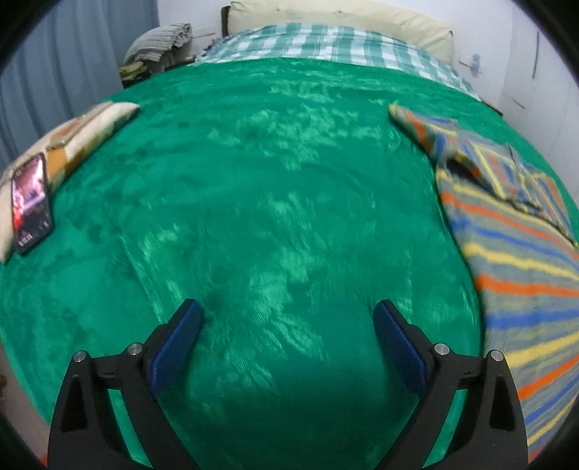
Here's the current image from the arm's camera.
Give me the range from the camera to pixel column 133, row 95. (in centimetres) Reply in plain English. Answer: From where the picture was taken, pixel column 133, row 95 is about 55.1 cm away.
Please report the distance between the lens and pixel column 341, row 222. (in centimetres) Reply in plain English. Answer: As far as I can tell, pixel column 341, row 222 is 15.7 cm from the camera.
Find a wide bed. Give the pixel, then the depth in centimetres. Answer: column 274, row 188, 17.6 cm
